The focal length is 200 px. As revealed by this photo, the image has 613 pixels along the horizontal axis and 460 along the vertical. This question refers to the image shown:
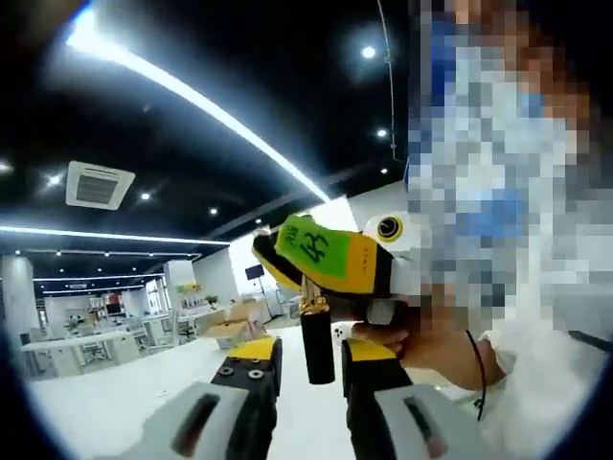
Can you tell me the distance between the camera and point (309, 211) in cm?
527.4

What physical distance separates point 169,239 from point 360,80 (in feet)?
15.719

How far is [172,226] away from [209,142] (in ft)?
8.703

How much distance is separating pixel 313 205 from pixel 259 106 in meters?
3.421

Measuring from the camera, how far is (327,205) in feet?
16.819

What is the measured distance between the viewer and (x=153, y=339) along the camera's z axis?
135.21 inches

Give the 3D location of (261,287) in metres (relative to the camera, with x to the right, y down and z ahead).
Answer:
(-1.324, 1.205, 5.260)

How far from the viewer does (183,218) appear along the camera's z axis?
148.47 inches

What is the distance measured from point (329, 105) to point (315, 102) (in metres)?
0.226

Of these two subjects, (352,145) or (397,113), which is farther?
(352,145)

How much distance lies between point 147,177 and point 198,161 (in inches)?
34.10

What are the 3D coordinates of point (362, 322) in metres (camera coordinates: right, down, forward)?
(0.050, 0.078, 0.182)

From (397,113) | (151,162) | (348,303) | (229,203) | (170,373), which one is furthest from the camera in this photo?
(229,203)

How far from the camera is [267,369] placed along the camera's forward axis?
0.242 feet

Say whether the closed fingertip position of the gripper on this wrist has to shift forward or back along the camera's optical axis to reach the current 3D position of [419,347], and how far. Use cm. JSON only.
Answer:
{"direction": "forward", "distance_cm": 3.4}

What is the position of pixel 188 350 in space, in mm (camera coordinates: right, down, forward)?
(-663, 582, 828)

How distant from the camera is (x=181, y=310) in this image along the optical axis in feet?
11.592

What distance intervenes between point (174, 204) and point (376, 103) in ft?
12.544

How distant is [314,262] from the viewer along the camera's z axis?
0.291ft

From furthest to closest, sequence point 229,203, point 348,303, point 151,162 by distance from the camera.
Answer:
1. point 229,203
2. point 151,162
3. point 348,303

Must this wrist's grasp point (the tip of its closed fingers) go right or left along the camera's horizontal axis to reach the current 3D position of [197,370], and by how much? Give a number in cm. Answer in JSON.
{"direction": "left", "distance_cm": 41.6}

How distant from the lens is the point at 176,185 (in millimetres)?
2686

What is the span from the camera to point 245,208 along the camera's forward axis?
444.1 cm

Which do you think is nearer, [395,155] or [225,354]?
[225,354]

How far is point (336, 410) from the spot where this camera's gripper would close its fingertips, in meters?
0.288

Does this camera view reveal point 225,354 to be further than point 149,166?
No

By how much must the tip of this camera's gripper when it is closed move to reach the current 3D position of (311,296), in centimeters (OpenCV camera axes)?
(0.3, -2.2, -1.9)
